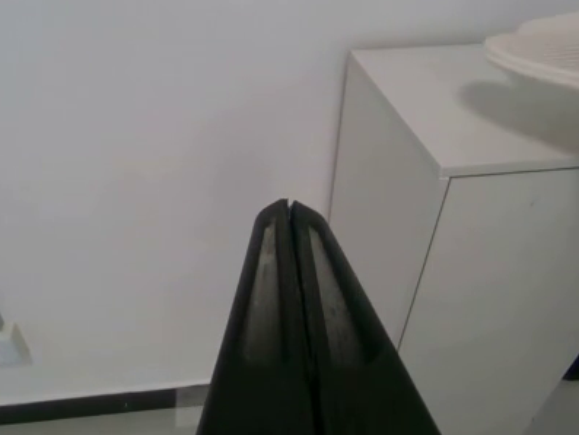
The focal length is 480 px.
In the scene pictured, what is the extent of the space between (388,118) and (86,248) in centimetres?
40.5

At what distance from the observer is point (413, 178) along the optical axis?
0.358m

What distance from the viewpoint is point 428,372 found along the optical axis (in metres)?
0.455

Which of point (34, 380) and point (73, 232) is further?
point (34, 380)

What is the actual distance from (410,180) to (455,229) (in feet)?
0.171

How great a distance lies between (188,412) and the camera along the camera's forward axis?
0.816 meters

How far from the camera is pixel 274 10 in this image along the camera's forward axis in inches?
18.54

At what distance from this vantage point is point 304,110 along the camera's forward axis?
537 mm

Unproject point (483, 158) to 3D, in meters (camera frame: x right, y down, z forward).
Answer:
(0.121, -0.037, 0.310)

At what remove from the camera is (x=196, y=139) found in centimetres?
53.1

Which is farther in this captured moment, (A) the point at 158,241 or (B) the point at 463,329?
(A) the point at 158,241

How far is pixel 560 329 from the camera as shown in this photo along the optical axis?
454 millimetres

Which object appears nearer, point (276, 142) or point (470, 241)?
point (470, 241)

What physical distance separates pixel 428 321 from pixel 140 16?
0.377 meters

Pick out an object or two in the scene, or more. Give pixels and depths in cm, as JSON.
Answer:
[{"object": "cabinet", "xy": [486, 247], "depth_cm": 35.1}]

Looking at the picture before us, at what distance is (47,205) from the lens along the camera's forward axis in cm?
54.0

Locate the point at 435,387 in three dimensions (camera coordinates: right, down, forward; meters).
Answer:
(0.145, 0.169, 0.479)

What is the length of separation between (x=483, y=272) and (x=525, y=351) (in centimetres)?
15.4
